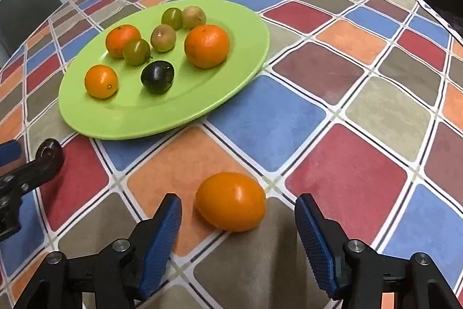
If I drew a straight line from the green plate at (104, 121) to the loose orange at (231, 202), how long would it be in centimetres? Answer in JSON.
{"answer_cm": 12.1}
Can you estimate how wide the loose orange actually is in centimetres? Answer in JSON.
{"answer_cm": 3.8}
what depth is the loose orange at
Give it in centimetres. Answer in JSON.
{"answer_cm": 11.7}
